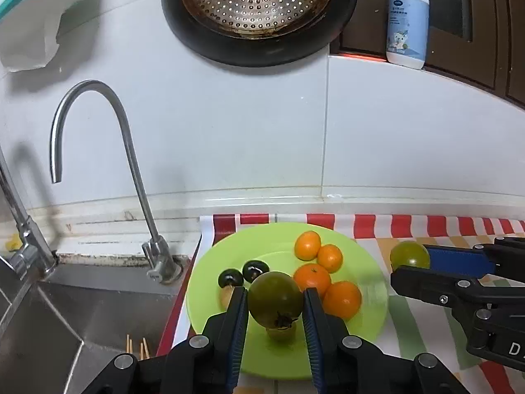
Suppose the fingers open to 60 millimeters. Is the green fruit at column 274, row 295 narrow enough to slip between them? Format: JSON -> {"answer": true}
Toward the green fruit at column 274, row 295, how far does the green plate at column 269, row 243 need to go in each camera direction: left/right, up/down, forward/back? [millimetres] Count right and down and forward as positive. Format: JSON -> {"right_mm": 6, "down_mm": 13, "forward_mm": -217}
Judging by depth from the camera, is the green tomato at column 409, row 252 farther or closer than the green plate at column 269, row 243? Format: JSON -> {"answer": "closer"}
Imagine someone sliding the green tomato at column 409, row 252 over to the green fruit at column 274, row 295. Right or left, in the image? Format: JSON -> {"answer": "left"}
